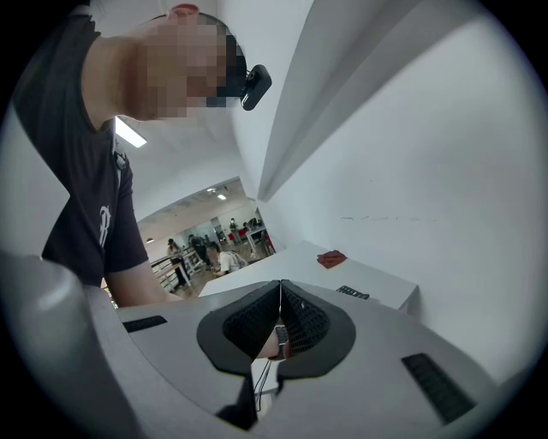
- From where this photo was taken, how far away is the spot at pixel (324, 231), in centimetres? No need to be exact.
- 72 cm
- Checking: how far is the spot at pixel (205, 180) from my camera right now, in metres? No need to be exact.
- 2.16 m
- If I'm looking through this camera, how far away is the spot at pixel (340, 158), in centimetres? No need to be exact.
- 40 cm
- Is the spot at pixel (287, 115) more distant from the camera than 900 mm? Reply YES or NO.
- NO
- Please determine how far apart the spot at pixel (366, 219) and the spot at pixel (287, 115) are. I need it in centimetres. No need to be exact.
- 46 cm
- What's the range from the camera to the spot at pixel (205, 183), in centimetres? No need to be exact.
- 217 cm
